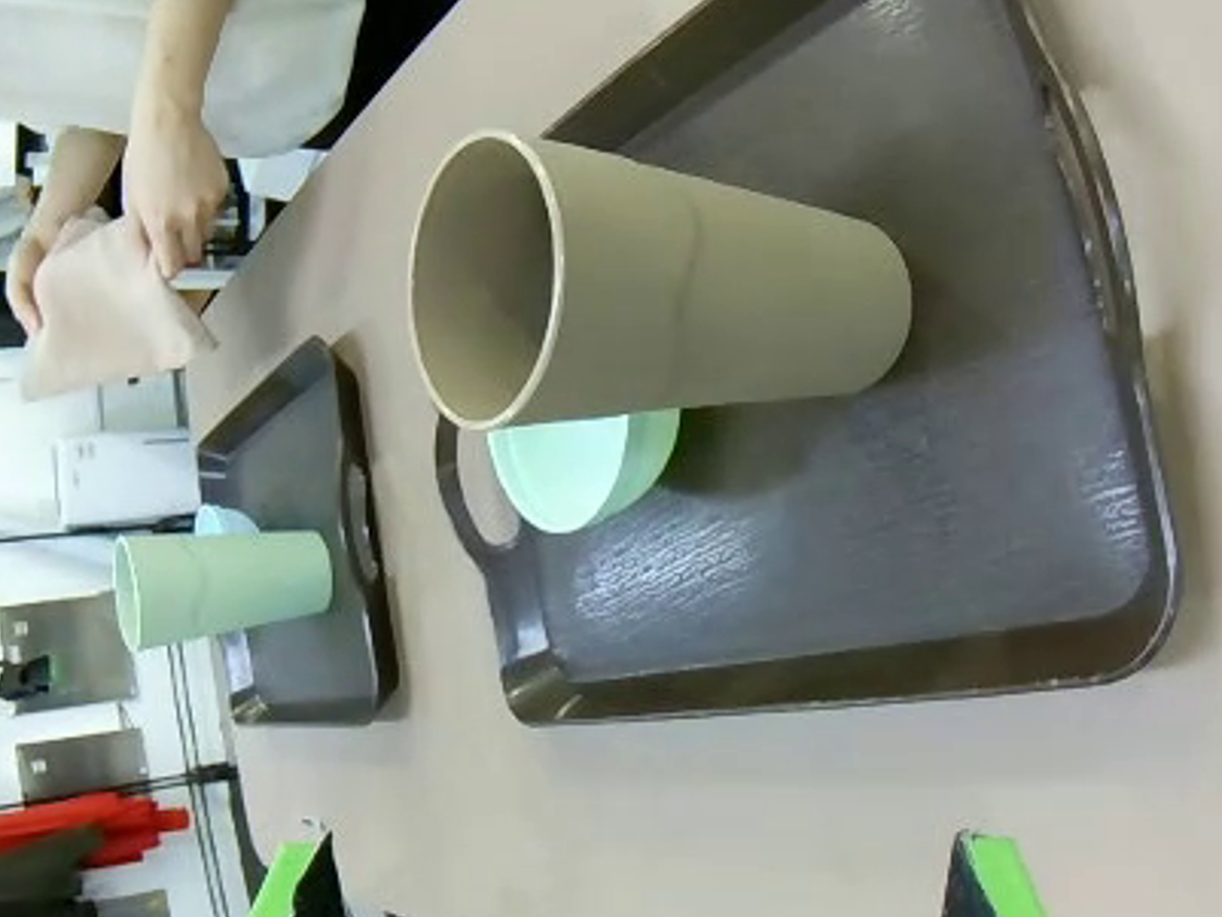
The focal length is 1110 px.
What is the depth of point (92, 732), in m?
3.98
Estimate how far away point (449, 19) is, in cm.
62.1
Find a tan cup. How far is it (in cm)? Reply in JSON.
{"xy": [592, 281], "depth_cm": 27.8}
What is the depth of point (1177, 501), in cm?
30.8
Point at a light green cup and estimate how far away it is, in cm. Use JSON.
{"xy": [184, 586], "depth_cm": 74.1}
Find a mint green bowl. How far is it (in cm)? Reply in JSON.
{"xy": [571, 476], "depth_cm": 47.1}
